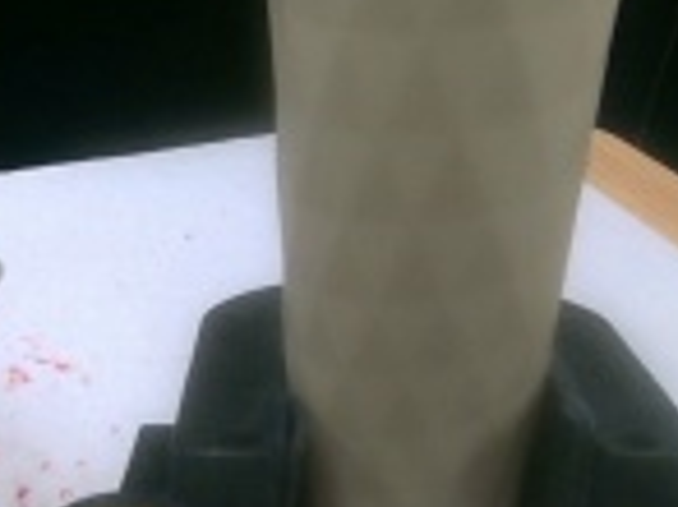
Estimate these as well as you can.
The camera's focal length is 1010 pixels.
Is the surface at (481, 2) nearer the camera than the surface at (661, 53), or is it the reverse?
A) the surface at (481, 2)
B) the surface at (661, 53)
A
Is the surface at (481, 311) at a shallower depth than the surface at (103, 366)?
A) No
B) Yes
B
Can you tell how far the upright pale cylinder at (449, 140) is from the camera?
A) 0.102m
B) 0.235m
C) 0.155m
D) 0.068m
D
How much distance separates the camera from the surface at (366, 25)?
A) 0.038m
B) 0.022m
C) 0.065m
C
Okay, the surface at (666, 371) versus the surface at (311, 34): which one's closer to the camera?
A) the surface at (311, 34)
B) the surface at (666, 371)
A
